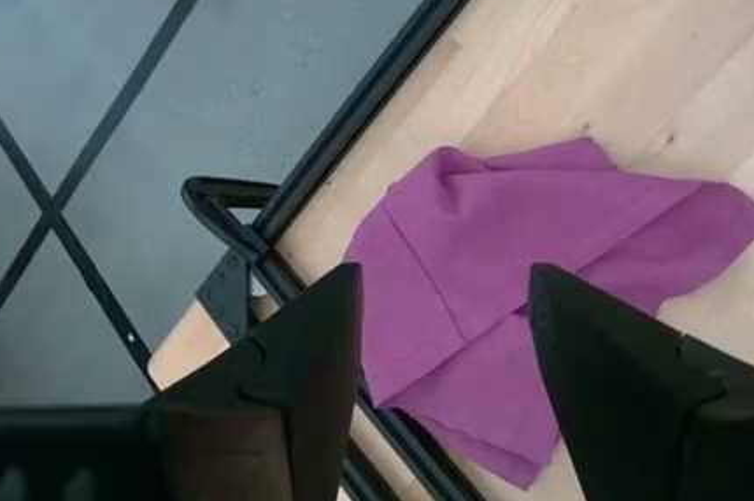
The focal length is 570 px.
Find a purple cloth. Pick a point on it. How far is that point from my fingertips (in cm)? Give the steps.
Where the fingertips would meet: at (450, 294), depth ≈ 11.0 cm
Purple cloth: at (476, 218), depth ≈ 36.3 cm
Ahead = object depth − fingertip depth = 36.3 − 11.0 = 25.3 cm
Right of the fingertips ≈ 4.0 cm
Down from the fingertips ≈ -0.4 cm
Distance = √(ahead² + right² + down²) = √(25.3² + 4.0² + (-0.4)²) = 25.6 cm
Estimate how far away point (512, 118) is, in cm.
39.2
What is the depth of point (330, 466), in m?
0.079
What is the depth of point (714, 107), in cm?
34.0
